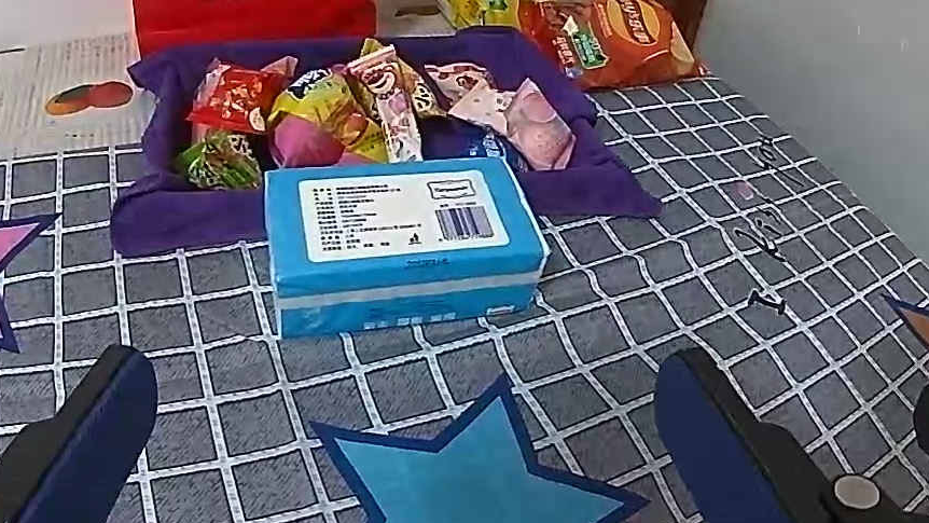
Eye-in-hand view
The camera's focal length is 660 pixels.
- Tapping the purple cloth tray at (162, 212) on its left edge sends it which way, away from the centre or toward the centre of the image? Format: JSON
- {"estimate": "toward the centre"}
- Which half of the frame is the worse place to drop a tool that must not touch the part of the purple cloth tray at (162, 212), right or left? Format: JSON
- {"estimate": "left"}
